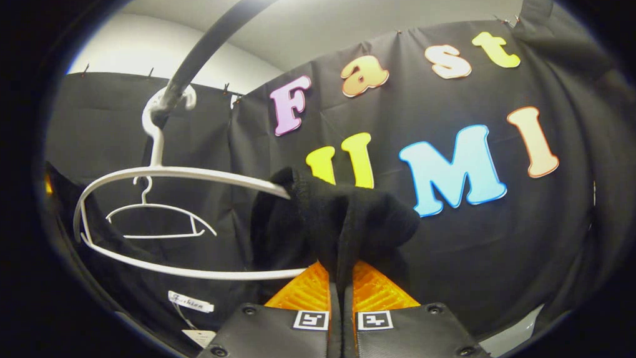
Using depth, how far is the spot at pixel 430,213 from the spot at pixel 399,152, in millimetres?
The distance of the spot at pixel 430,213 from the spot at pixel 399,152 is about 265 millimetres.
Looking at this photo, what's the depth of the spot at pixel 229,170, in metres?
The range from the camera to the spot at pixel 229,170 is 1.09 metres.
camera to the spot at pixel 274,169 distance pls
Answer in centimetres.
The camera is separated from the spot at pixel 274,169 by 97 centimetres.
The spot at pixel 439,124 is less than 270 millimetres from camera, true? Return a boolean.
false
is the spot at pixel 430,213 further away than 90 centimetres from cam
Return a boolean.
false
